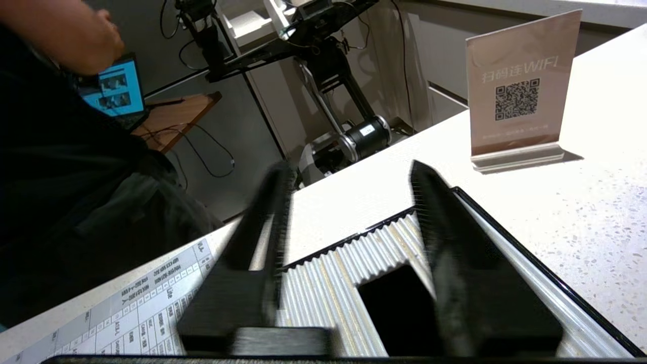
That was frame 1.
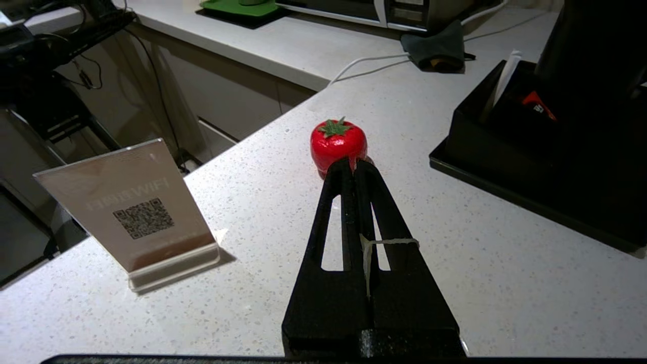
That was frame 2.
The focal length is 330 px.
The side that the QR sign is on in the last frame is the left.
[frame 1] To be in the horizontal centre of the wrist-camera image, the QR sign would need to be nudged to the left.
